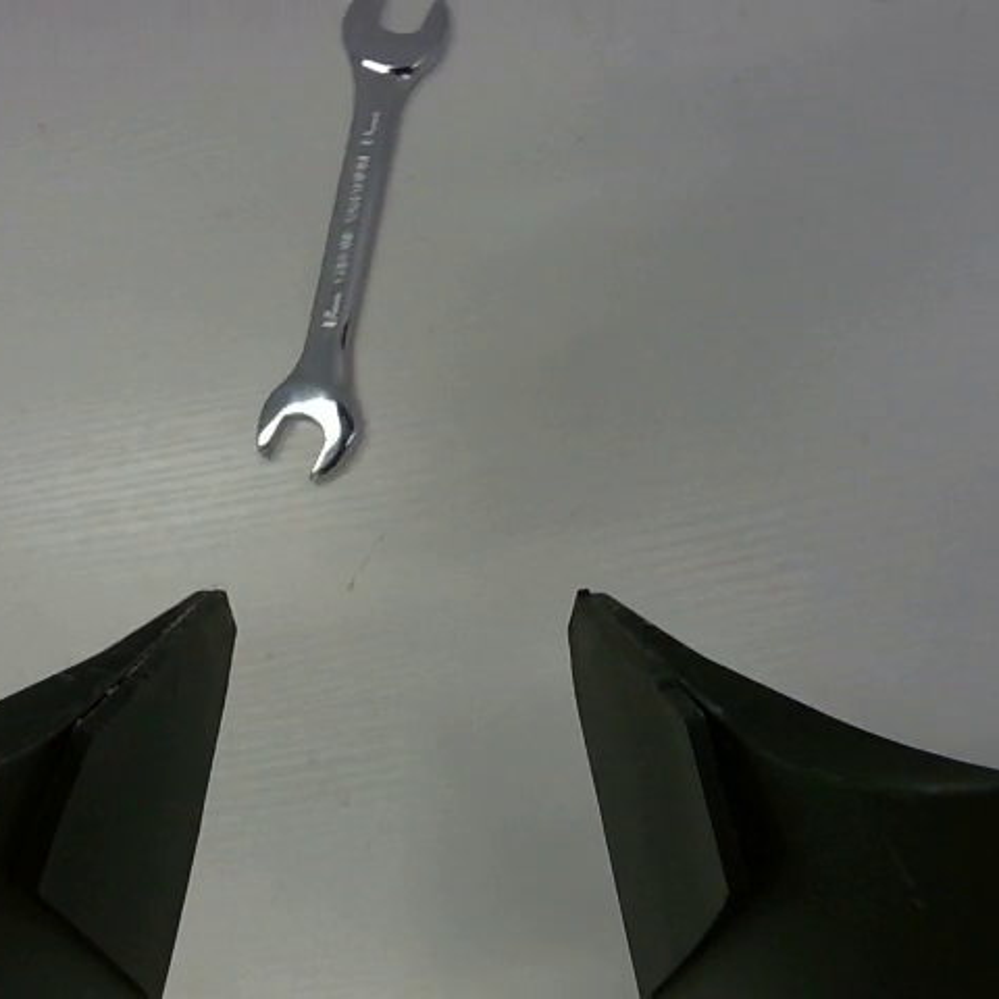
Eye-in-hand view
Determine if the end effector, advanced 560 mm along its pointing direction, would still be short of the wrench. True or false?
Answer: false
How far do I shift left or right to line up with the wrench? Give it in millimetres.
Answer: 5 mm left
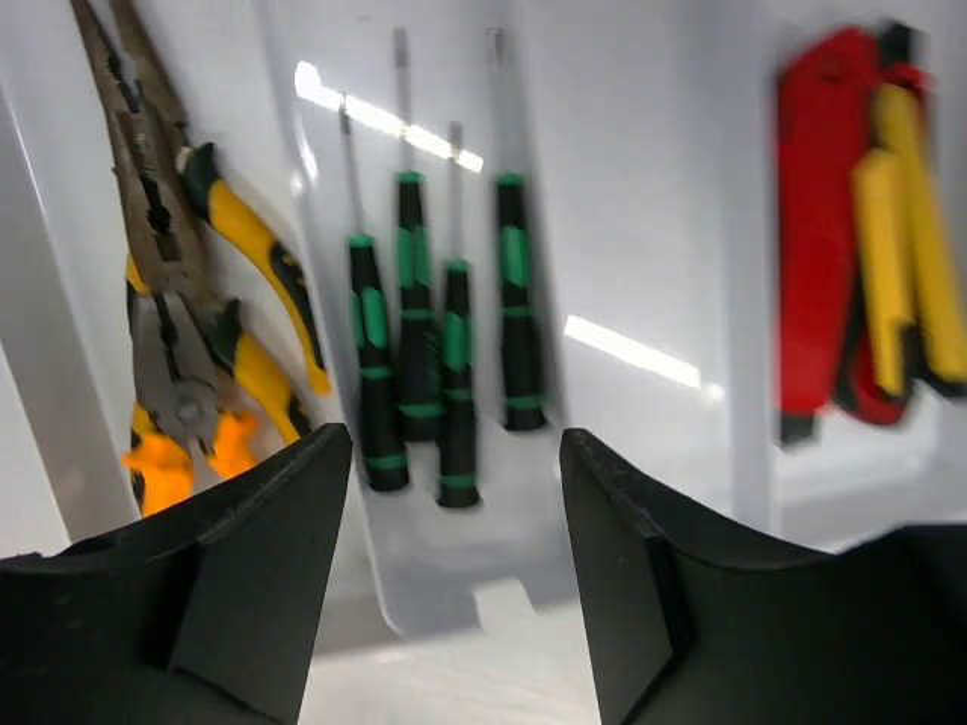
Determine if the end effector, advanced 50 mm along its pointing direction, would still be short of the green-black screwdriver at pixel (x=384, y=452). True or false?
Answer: false
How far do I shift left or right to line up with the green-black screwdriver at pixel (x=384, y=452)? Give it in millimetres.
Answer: 30 mm left
